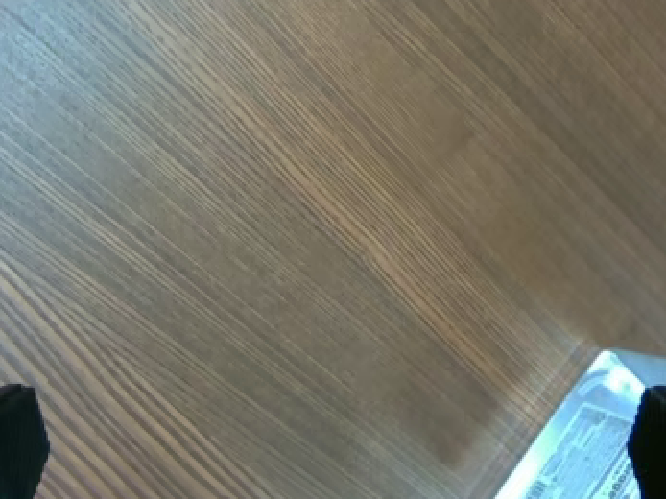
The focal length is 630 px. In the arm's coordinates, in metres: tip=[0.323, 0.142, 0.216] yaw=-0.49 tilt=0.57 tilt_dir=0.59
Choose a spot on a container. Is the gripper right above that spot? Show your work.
Container: at (569, 492)
Spot straight below the gripper: (204, 279)
Error right in the picture ≈ 0.180 m
Error up in the picture ≈ -0.106 m
Picture right, in the arm's axes = (cos(yaw), sin(yaw)) = (cos(-0.49), sin(-0.49)) = (0.882, -0.471)
Picture up, in the arm's axes = (-sin(yaw), cos(yaw)) = (0.471, 0.882)
Move = error right × picture right + error up × picture up = 0.180 × (0.882, -0.471) + (-0.106) × (0.471, 0.882) = (0.109, -0.178) m
Goal = tip + move = (0.323, 0.142) + (0.109, -0.178) = (0.432, -0.036) m
Length of the move = √(0.109² + (-0.178)²) = 0.209 m
Lined up (within 0.02 m)? 0.209 ≥ 0.02, so no
